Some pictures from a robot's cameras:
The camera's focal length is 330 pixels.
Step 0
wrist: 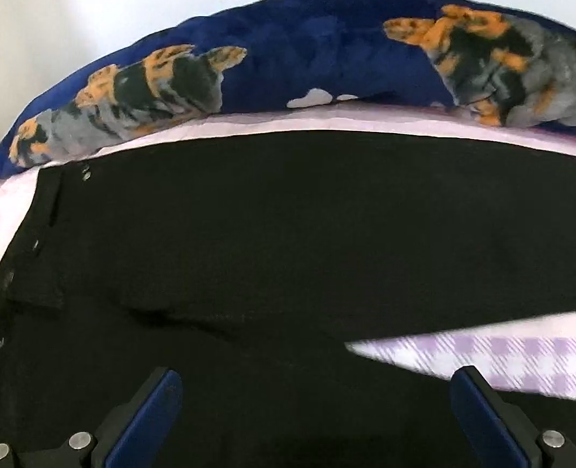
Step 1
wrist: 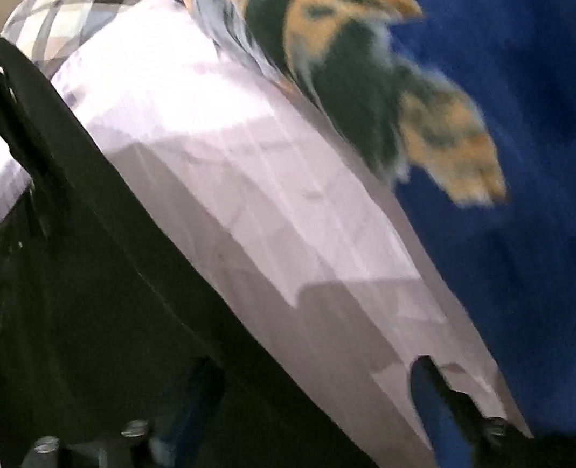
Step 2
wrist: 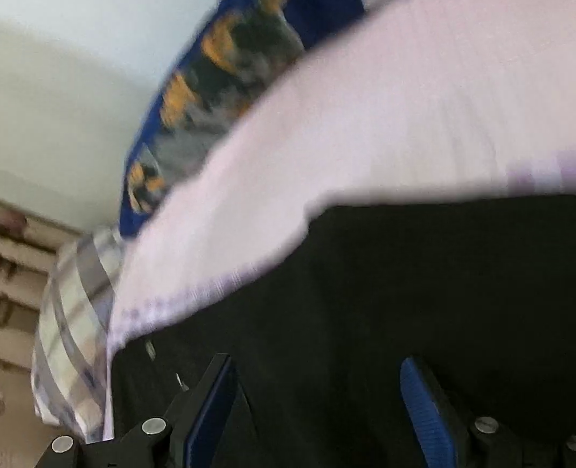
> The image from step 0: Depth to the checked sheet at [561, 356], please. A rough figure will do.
About 16 cm
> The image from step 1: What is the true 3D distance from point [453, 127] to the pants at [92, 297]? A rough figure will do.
About 22 cm
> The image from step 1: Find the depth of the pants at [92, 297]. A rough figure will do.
About 20 cm
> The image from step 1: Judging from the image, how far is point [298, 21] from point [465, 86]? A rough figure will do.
About 8 cm
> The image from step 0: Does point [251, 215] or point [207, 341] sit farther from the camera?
Point [251, 215]
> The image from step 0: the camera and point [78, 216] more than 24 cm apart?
Yes
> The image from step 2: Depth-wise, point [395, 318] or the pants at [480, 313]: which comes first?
The pants at [480, 313]
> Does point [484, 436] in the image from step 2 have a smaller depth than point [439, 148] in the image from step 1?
Yes
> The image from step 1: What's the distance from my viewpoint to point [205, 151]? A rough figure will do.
About 22 cm
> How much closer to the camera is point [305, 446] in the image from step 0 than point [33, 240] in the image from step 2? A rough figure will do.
71 cm
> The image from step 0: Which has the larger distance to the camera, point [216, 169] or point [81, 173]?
Point [81, 173]
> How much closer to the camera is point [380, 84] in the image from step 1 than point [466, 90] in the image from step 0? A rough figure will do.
18 cm
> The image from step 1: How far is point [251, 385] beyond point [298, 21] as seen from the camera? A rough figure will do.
About 3 cm
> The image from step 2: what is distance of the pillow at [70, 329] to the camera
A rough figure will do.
About 59 cm
